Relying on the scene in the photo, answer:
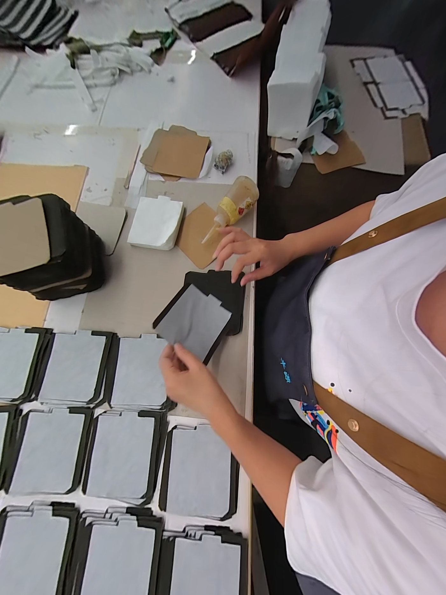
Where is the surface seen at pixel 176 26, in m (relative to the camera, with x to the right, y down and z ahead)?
(-0.153, -0.899, 0.634)

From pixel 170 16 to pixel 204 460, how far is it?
1288mm

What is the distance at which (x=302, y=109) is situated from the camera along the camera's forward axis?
21.34 inches

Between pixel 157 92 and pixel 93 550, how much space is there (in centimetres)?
112.1

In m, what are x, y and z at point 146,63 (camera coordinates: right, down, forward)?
(-0.230, -0.706, 0.578)

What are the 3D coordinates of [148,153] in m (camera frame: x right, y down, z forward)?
(-0.195, -0.377, 0.502)

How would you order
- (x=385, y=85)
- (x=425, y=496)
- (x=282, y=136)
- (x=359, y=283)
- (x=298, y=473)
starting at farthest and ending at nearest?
(x=385, y=85) → (x=282, y=136) → (x=298, y=473) → (x=359, y=283) → (x=425, y=496)

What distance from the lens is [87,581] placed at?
295mm

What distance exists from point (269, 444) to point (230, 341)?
181 millimetres

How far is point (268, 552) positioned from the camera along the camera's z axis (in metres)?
0.527

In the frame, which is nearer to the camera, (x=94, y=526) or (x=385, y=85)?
(x=94, y=526)

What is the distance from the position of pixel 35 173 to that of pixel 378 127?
95.5 centimetres

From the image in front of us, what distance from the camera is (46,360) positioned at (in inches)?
15.41

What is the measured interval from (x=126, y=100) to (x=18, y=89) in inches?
11.41

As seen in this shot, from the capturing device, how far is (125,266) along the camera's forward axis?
43.5 centimetres

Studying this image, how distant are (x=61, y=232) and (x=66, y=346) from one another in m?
0.230

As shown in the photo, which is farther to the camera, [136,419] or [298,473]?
[136,419]

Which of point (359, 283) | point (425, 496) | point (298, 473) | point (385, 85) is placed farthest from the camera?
point (385, 85)

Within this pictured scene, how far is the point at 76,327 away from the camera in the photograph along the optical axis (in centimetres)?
40.5

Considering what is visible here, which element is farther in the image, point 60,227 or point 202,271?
point 202,271

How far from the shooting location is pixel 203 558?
0.305 m

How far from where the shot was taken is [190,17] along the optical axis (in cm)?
71.6

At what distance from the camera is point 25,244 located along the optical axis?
12.34 inches
